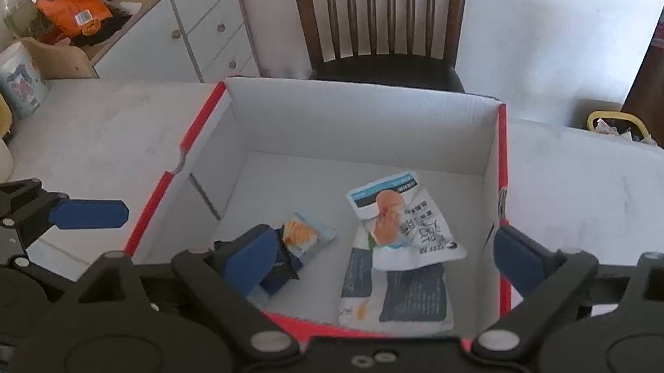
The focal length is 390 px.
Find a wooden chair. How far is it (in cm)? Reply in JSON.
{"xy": [382, 4], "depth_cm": 100.9}
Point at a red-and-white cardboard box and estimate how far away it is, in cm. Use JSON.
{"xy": [501, 148], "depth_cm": 29.9}
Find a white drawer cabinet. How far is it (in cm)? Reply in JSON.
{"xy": [187, 19], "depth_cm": 84.6}
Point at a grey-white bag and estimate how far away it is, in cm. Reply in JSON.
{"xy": [395, 296], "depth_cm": 28.2}
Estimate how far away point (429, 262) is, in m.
0.27
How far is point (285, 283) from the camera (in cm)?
32.4
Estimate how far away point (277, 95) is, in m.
0.36
